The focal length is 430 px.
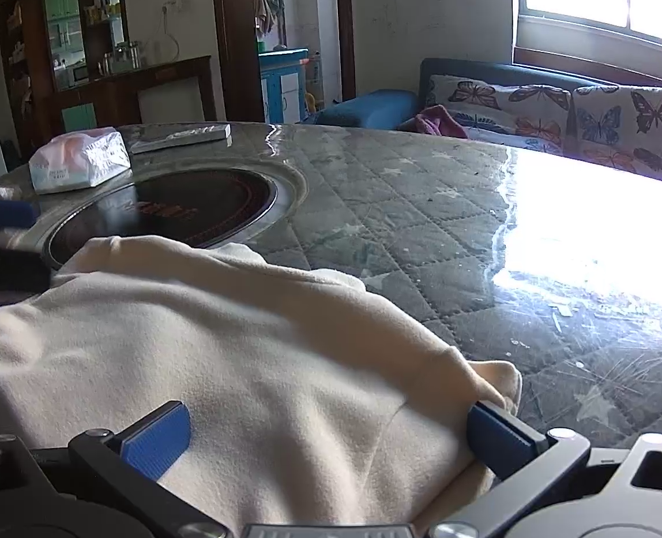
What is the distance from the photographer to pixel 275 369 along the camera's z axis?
17.1 cm

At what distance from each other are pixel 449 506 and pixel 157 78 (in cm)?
241.6

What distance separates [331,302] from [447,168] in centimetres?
30.4

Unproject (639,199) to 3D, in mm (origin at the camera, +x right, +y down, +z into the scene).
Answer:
(342, -85, 384)

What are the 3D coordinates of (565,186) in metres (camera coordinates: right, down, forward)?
(0.251, -0.093, 0.407)

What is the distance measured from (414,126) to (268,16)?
2.642 meters

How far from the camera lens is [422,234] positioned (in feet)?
1.038

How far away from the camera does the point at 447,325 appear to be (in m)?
0.224

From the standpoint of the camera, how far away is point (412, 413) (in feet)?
0.490

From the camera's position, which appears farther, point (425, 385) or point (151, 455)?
point (425, 385)

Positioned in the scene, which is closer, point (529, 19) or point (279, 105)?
point (529, 19)

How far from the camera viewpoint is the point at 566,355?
196 millimetres

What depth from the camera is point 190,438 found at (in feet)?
0.459

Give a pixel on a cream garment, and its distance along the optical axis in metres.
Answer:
[213, 344], 0.186 metres

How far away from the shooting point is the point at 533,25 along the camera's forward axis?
1.960 m

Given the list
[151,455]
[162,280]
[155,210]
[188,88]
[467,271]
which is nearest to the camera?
[151,455]

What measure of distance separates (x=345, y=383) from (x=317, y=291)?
55 mm

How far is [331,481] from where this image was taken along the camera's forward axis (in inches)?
4.77
